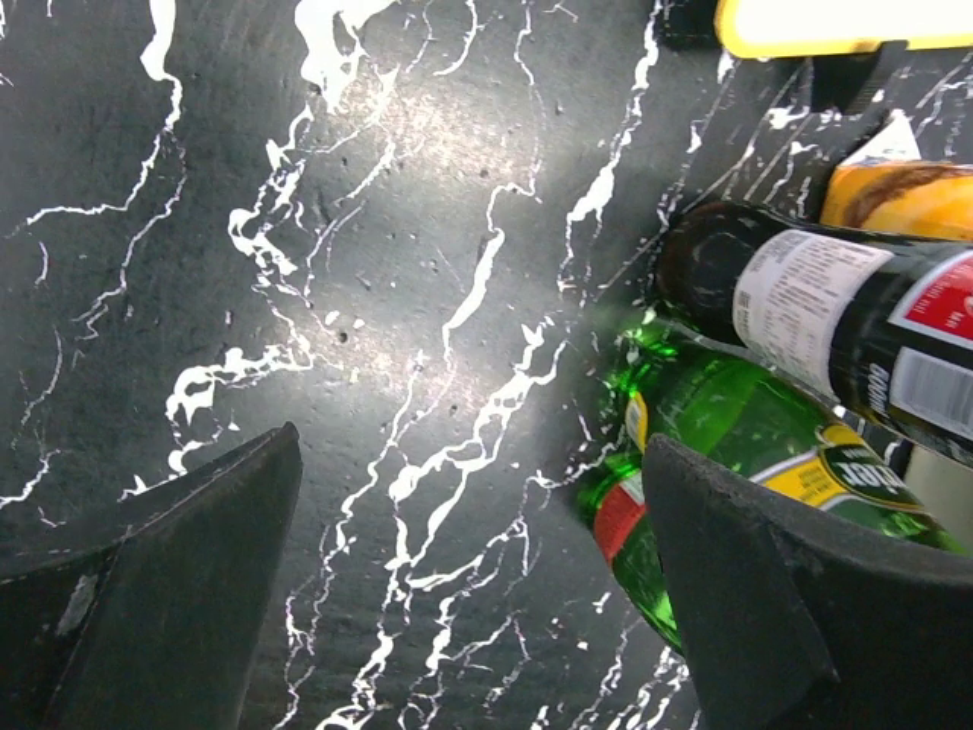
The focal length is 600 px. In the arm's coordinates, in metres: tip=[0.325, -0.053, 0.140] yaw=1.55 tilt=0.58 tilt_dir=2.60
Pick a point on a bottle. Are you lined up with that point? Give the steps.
Bottle: pixel (862, 312)
Spot straight below the gripper: (386, 313)
Error right in the picture ≈ 0.128 m
Error up in the picture ≈ 0.023 m
Picture right, in the arm's axes = (cos(yaw), sin(yaw)) = (cos(1.55), sin(1.55)) = (0.021, 1.000)
Picture up, in the arm's axes = (-sin(yaw), cos(yaw)) = (-1.000, 0.021)
Move = error right · picture right + error up · picture up = 0.128 · (0.021, 1.000) + 0.023 · (-1.000, 0.021) = (-0.020, 0.128) m
New position = tip + move = (0.325, -0.053) + (-0.020, 0.128) = (0.305, 0.075) m
Distance to move = √((-0.020)² + 0.128²) = 0.130 m
Lined up (within 0.02 m)? 0.130 ≥ 0.02, so no
